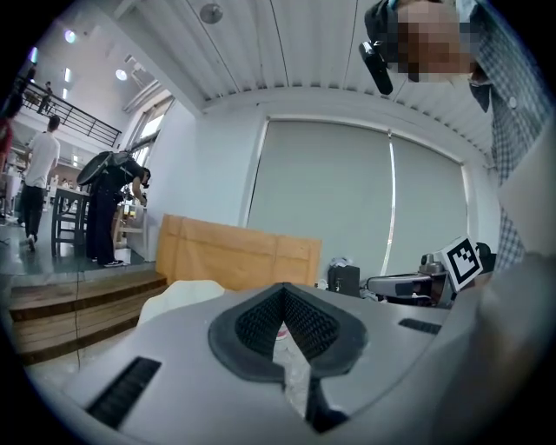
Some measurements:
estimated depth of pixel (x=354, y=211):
135 centimetres
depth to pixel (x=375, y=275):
125 centimetres
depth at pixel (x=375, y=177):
133 centimetres
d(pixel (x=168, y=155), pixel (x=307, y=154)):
223 centimetres
